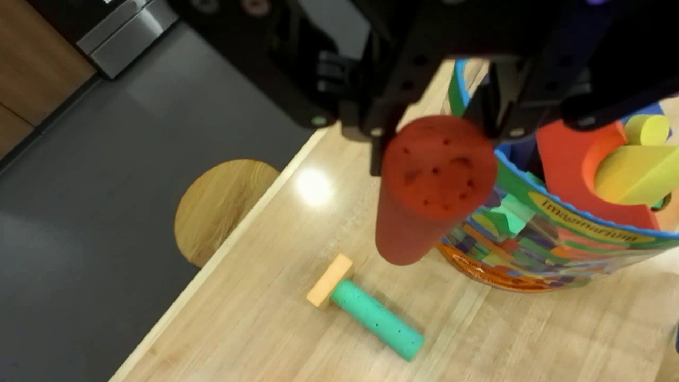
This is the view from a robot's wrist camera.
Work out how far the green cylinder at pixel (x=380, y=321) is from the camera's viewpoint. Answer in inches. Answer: About 13.5 in.
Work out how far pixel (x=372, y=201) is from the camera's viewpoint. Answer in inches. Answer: About 16.3 in.
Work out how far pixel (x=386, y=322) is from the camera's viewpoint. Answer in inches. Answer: About 13.5 in.
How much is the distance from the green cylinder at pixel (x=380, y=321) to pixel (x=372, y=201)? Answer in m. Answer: They're about 0.126 m apart.
